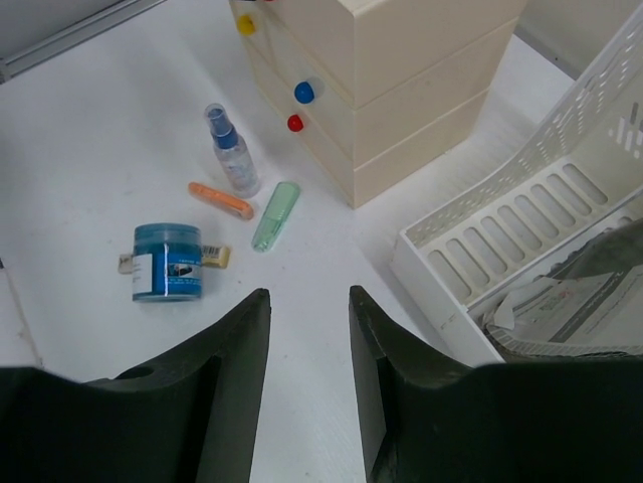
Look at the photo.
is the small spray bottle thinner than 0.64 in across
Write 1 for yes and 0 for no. 0
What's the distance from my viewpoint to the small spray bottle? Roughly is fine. Approximately 15 in
